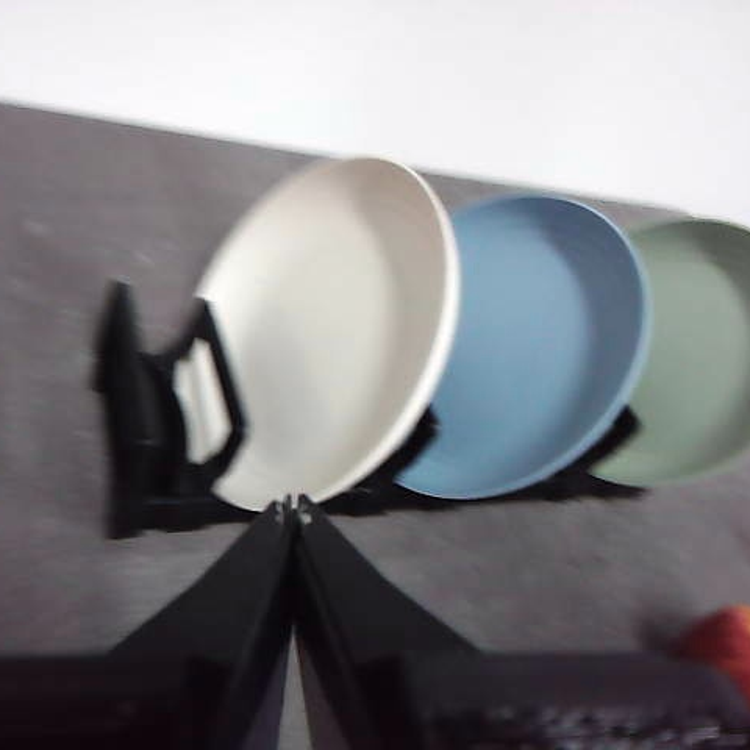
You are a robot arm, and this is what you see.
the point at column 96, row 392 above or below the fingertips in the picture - Above
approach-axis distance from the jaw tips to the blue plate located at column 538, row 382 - 281mm
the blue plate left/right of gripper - Right
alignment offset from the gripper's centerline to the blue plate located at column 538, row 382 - Right 147mm, down 80mm
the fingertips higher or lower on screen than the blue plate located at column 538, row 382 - Lower
